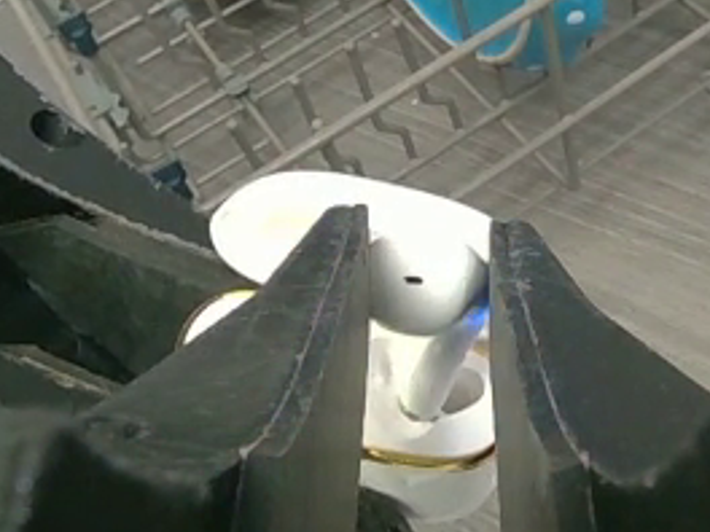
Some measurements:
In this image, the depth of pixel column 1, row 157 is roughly 180 mm.
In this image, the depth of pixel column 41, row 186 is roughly 181 mm.
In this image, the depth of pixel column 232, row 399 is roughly 86 mm.
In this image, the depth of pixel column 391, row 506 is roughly 166 mm.
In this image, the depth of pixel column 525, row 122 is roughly 510 mm.
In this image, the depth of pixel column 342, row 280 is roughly 123 mm.
